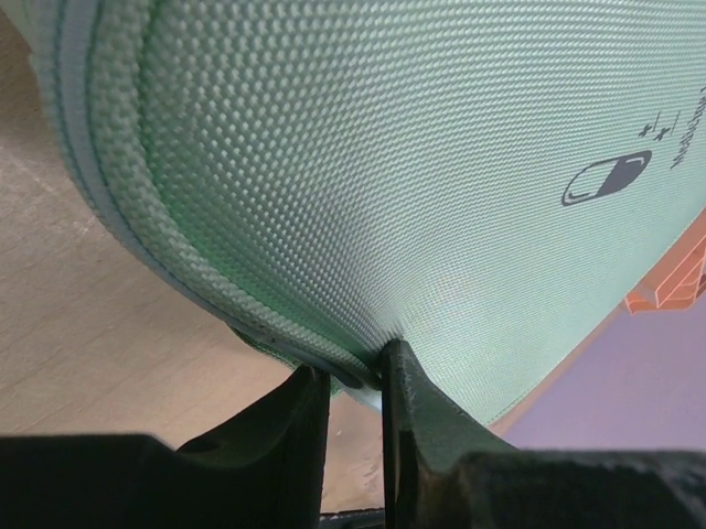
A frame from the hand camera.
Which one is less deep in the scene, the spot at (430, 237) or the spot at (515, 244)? the spot at (430, 237)
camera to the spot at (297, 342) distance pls 117 mm
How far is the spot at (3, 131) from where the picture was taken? 128 mm
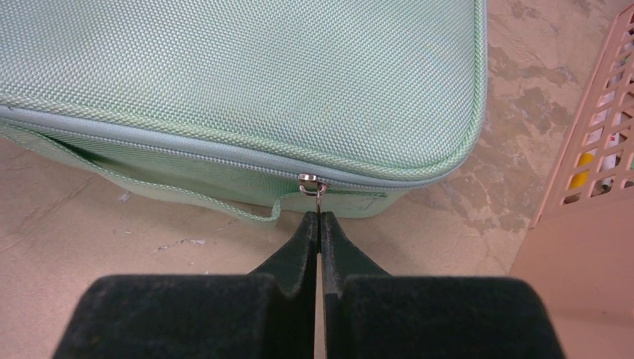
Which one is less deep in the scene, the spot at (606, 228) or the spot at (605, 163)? the spot at (606, 228)
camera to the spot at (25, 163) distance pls 197 mm
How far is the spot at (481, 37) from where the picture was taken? 148 mm
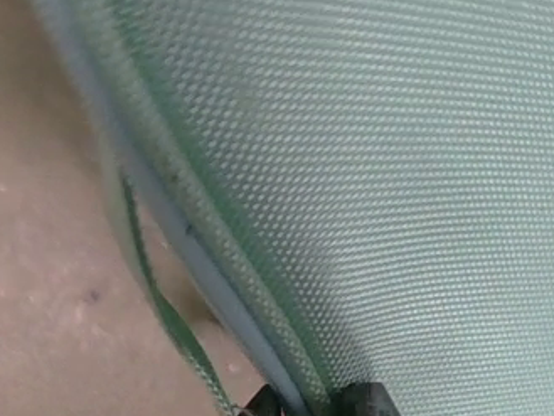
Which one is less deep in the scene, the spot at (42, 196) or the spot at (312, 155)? the spot at (312, 155)
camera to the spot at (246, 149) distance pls 105 mm
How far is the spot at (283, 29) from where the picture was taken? 104 mm
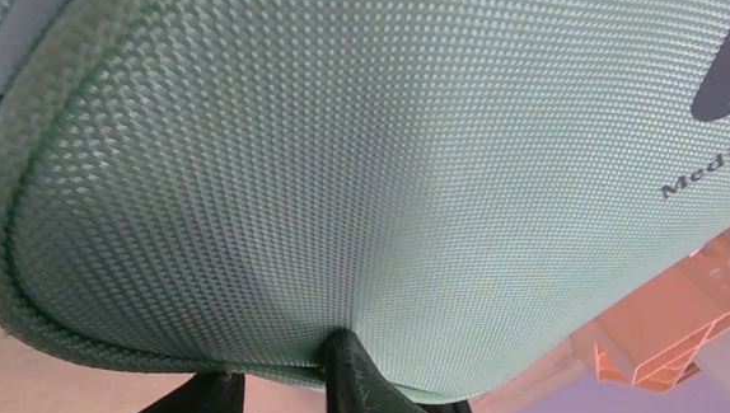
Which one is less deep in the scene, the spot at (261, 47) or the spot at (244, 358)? the spot at (261, 47)
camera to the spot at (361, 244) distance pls 121 mm
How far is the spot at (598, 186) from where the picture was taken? 151 mm
